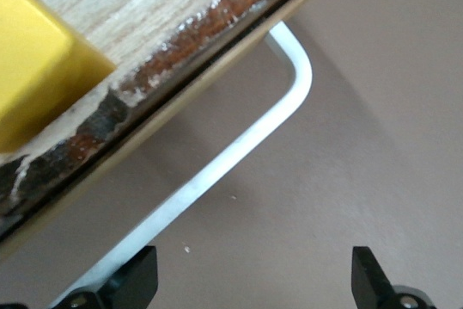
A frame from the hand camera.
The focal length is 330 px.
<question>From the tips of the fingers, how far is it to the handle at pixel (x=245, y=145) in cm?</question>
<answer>6.7 cm</answer>
